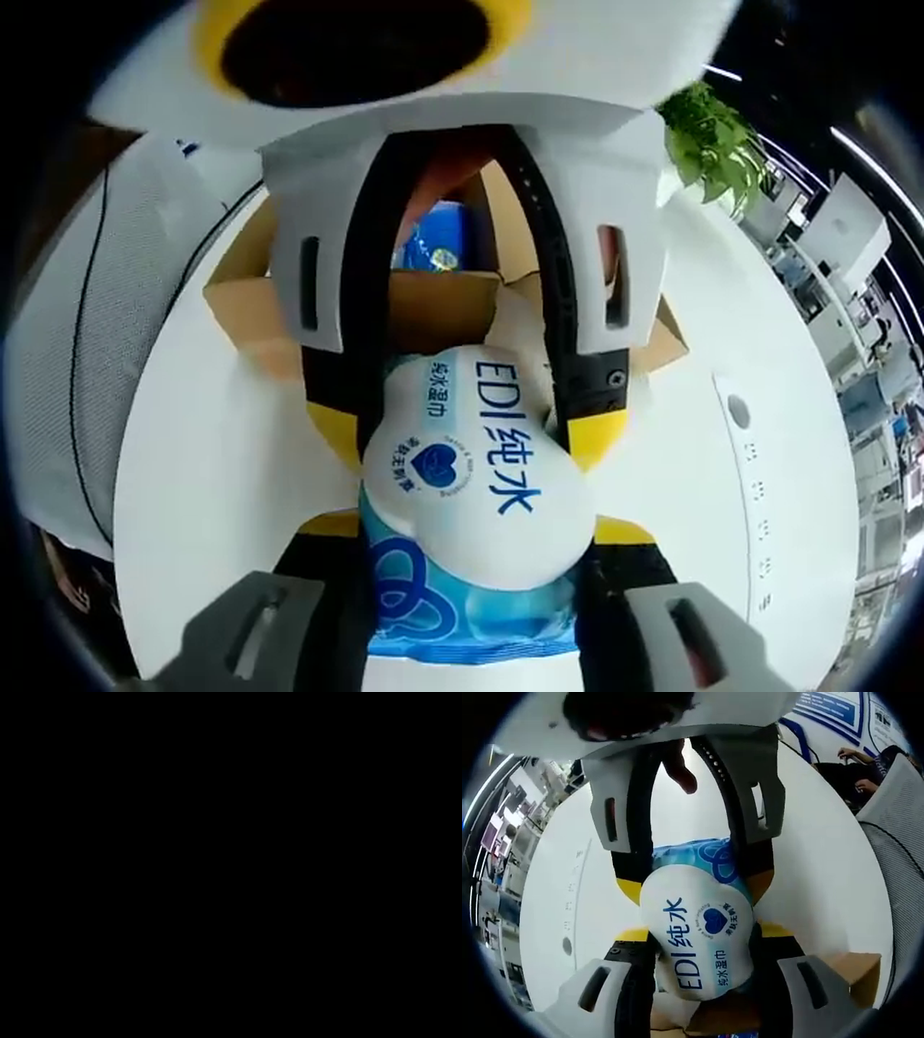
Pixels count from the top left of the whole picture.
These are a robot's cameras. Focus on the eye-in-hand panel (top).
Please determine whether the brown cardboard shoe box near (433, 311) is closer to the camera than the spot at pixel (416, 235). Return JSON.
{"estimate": true}
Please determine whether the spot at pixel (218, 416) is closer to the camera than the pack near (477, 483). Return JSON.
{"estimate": false}
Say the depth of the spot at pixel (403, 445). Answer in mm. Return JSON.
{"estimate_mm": 87}
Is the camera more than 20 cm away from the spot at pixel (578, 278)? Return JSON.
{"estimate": false}
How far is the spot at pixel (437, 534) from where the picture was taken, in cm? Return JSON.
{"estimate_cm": 7.0}
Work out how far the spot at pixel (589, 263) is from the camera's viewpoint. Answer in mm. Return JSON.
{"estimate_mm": 60}
